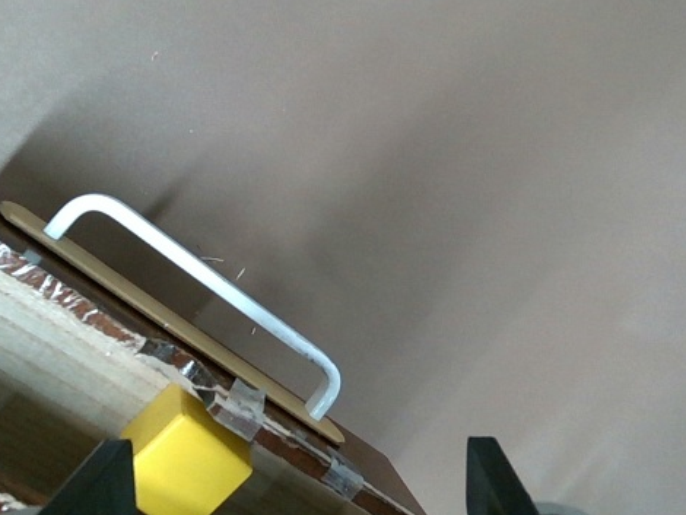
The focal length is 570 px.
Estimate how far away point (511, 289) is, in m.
0.499
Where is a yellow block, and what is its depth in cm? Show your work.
Position in the image: (190, 461)
Edges: (135, 418), (221, 504)
Size in the image = √((221 - 135)² + (504 - 418)²) = 122 px
Physical size ≈ 6.2 cm
Depth = focal length × physical size / size in the image = 570 × 6.2 / 122 = 29.0 cm
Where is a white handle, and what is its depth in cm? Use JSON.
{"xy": [124, 216], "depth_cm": 26.0}
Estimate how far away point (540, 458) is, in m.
0.542
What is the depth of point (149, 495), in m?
0.271
